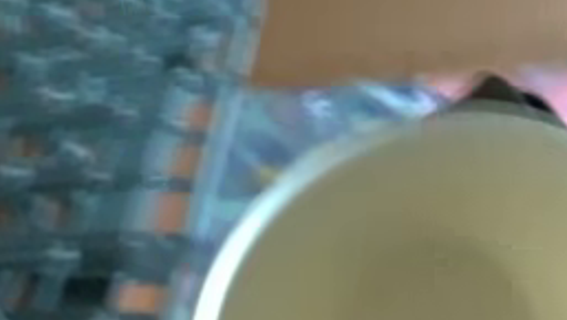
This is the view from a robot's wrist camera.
Q: Work out how far the spot at pixel (71, 93) is from the camera's viewpoint. I need it in centimetres.
A: 46.4 centimetres
Q: Distance of the spot at pixel (120, 257) from the lens (centimetres)?
A: 44.2 centimetres
Q: Is the spot at pixel (195, 142) nearer the camera than the spot at pixel (471, 14), or is it the reverse?
A: the spot at pixel (195, 142)
Q: So is the spot at pixel (557, 241) further from the camera than 7 centimetres, would you say? Yes or no?
A: yes
Q: Depth to the spot at pixel (448, 294), please. I need it in centimetres.
A: 13.6 centimetres
Q: Tell me the distance between the camera and the spot at pixel (552, 296). I need it in centimetres.
A: 13.1 centimetres
